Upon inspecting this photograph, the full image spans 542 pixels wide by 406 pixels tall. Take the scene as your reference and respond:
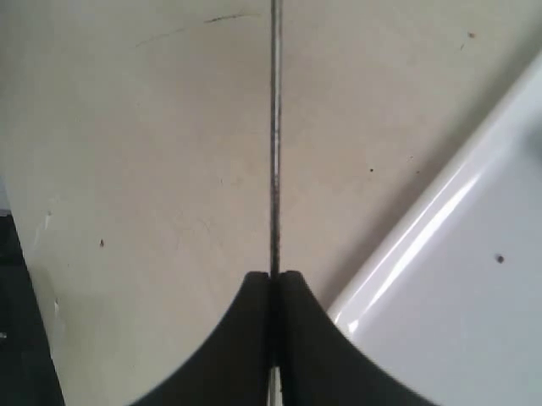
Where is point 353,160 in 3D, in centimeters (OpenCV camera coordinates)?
(5.1, -1.6, 25.1)

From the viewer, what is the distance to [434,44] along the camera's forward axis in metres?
0.237

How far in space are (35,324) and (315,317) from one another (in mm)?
417

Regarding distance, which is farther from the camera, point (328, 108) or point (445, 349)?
point (328, 108)

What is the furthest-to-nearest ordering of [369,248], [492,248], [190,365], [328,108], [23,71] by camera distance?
[23,71] > [328,108] > [369,248] > [492,248] > [190,365]

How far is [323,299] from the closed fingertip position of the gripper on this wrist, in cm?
13.1

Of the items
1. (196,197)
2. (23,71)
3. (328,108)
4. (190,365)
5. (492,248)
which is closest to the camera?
(190,365)

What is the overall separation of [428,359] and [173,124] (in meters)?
0.268

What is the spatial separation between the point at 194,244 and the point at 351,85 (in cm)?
16.3

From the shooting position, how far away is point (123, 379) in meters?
0.333

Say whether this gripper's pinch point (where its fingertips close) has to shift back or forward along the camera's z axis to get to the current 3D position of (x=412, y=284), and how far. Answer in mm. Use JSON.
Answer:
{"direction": "forward", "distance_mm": 93}

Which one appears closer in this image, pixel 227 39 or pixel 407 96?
pixel 407 96

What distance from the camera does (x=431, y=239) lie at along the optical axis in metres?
0.211

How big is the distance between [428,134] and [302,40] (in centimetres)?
12.0

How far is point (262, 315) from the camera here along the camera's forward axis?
0.293 feet

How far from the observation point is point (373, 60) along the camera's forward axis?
25.8 centimetres

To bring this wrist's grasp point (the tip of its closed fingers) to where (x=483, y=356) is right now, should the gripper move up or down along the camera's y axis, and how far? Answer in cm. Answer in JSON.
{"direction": "down", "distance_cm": 4.2}

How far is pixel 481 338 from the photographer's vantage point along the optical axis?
190 millimetres

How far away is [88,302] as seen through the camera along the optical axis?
1.257ft

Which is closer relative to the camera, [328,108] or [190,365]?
[190,365]

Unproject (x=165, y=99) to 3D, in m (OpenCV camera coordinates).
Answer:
(-0.094, -0.079, 0.380)

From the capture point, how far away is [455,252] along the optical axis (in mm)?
204

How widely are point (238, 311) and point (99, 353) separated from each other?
0.321 meters

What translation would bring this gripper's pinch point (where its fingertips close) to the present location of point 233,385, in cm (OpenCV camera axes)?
(-0.7, -0.3, -5.5)

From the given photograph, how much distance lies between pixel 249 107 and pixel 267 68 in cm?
3.2

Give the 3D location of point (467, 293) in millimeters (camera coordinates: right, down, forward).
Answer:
(93, 50, 197)

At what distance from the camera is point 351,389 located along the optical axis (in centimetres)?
6.2
